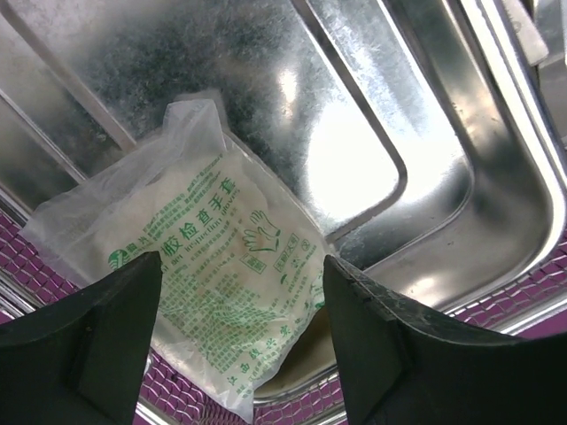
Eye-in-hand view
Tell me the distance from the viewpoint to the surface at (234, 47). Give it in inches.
Roughly 5.8 inches
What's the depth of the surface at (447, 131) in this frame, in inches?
Roughly 6.7 inches
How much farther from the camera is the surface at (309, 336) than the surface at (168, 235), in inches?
Roughly 1.6 inches
